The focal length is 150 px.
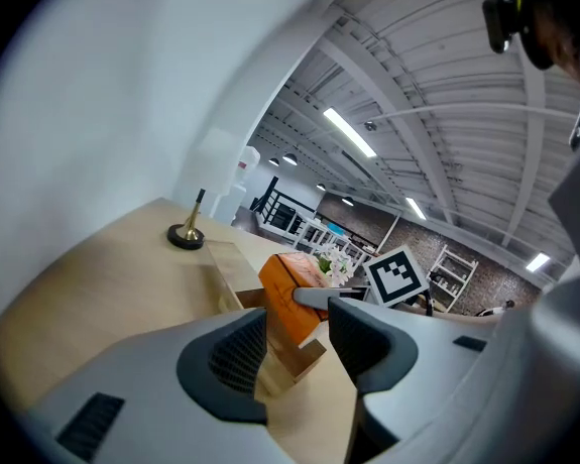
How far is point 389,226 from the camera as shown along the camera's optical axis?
156.66 inches

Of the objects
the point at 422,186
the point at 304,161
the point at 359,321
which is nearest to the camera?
the point at 359,321

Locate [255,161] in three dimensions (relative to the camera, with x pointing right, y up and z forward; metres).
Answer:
(-0.394, 0.797, 1.616)

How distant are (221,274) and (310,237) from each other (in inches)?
145.05

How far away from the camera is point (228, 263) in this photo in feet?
1.261

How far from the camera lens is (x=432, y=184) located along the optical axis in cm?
217.3

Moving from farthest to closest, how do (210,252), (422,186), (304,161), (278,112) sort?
(304,161) > (278,112) > (422,186) > (210,252)

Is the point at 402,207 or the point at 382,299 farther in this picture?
the point at 402,207

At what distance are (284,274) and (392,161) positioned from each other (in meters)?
3.869

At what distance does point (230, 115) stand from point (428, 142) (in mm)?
2700

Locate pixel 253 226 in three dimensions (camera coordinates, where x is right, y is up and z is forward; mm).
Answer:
(-835, 127, 3447)

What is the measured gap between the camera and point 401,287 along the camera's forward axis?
6.02 inches

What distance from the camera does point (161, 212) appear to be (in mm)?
531

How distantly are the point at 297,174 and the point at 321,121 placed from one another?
217.0 centimetres

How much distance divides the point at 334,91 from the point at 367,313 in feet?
9.961

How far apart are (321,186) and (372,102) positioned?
3.201m

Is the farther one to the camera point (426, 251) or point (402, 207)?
point (402, 207)

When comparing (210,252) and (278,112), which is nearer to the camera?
(210,252)

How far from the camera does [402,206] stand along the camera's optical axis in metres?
3.848

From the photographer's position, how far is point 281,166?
4.791 m

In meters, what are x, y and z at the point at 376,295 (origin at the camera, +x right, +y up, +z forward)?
(0.106, -0.078, 0.164)

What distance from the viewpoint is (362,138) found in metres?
1.928

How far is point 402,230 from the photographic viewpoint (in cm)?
379.4
